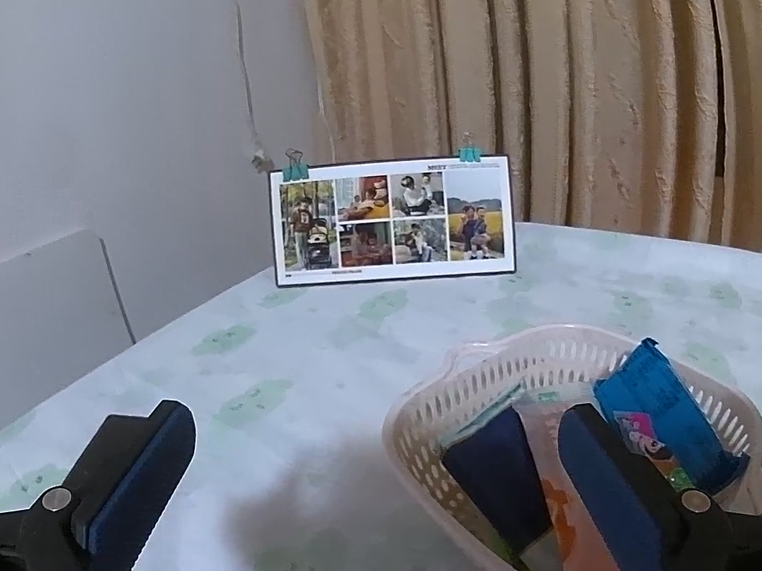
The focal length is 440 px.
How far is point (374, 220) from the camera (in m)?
0.524
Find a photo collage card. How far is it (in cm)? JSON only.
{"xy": [393, 221], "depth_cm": 52.3}
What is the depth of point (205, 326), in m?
0.454
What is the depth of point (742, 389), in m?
0.261
